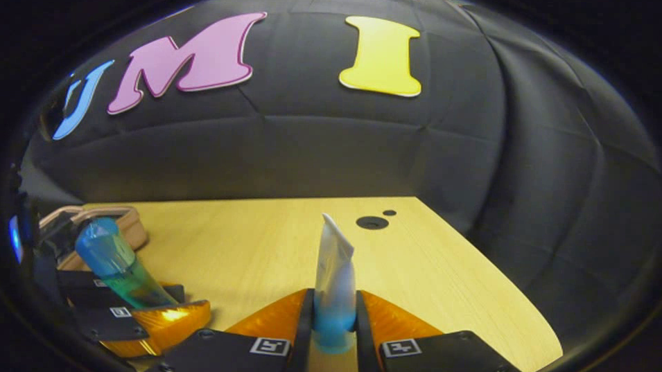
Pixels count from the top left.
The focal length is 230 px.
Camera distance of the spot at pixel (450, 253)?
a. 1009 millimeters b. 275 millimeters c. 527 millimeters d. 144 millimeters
b.
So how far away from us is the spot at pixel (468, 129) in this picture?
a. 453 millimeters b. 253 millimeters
a.
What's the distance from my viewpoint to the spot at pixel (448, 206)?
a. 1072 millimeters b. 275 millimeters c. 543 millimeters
c.
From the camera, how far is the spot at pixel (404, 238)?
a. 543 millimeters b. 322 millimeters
b.
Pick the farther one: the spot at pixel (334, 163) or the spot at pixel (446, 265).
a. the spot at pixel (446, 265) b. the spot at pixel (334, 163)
b.
